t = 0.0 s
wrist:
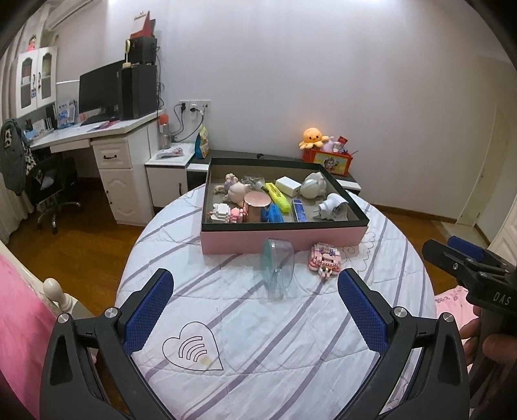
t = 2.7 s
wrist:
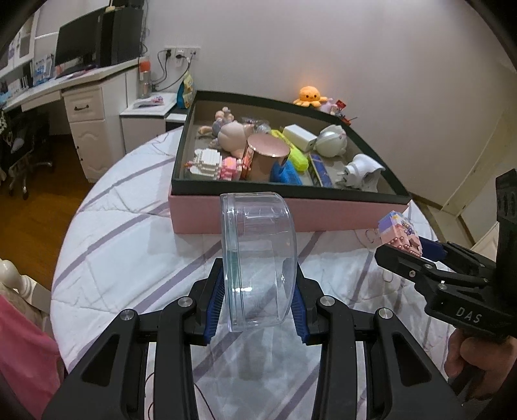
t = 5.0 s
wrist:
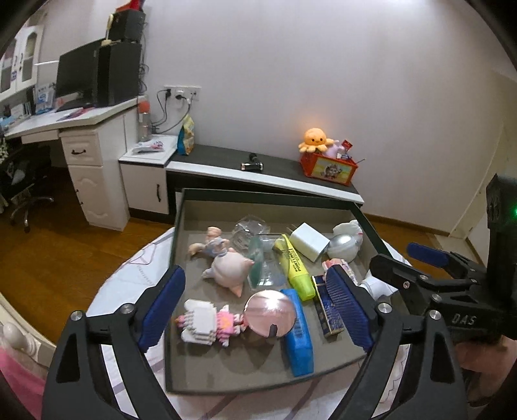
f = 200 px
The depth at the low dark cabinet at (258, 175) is one thousand seventy-three millimetres.
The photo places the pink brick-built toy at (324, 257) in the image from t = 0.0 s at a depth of two hundred eighty millimetres.
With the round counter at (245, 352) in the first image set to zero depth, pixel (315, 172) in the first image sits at three hundred eight millimetres.
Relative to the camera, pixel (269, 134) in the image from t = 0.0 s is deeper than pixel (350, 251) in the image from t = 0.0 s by one thousand eighty-eight millimetres.
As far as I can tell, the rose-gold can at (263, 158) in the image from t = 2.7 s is one hundred eighty-one millimetres from the camera.
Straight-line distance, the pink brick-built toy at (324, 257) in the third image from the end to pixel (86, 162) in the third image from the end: two thousand three hundred nine millimetres.
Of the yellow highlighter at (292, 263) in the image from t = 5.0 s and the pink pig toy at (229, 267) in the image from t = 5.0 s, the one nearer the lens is the pink pig toy.
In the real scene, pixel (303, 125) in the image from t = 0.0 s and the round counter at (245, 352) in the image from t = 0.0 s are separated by one thousand four hundred seventy-nine millimetres, point to point.
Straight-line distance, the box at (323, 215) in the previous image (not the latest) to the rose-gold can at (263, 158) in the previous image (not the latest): seventy-eight millimetres.
